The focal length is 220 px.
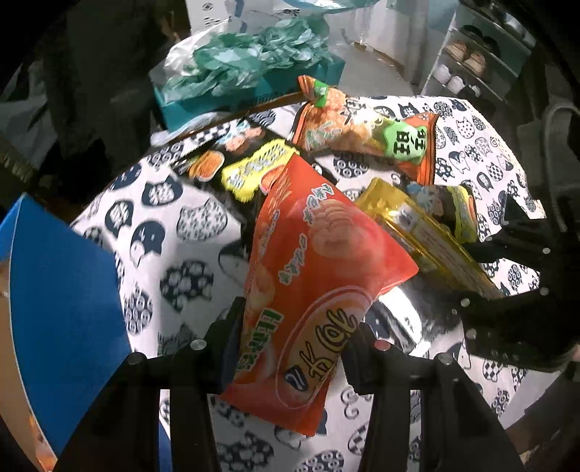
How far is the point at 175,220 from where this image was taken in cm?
16.1

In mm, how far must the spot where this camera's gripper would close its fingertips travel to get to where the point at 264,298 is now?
43

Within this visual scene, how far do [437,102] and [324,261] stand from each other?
354 millimetres

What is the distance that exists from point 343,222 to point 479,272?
0.468 ft

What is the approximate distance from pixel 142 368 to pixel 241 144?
0.160m

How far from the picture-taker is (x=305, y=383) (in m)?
0.083

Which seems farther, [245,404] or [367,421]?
[367,421]

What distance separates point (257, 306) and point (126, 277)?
129 millimetres

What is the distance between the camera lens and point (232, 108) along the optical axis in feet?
0.947

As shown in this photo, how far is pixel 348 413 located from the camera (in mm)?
125

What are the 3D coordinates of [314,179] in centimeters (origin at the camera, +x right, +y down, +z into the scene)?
(1.2, -3.0, 9.8)

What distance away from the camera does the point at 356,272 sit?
8.5 centimetres

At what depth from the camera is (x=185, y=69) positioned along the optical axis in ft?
0.861

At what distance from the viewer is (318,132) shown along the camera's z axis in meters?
0.168

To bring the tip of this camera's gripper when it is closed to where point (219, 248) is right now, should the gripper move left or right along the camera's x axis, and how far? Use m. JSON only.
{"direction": "left", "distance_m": 0.052}

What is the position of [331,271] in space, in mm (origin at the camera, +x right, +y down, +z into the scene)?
(17, 11, 86)

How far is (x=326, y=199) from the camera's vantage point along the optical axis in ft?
0.307

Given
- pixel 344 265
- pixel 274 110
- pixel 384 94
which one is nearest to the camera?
pixel 344 265

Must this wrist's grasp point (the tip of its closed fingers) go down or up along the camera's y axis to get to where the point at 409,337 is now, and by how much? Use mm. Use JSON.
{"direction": "down", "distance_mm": 40}

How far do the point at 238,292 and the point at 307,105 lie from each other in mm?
168

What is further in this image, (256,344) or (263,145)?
(263,145)

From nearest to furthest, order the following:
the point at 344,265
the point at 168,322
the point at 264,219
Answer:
the point at 344,265 < the point at 264,219 < the point at 168,322

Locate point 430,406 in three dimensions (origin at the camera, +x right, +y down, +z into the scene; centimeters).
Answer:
(4.8, 5.5, 4.8)

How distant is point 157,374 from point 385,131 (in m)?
0.215

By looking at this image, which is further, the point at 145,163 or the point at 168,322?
the point at 145,163

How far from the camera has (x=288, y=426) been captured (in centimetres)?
8.4

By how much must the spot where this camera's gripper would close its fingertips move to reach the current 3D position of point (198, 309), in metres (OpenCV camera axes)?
(-0.062, 0.009, 0.009)
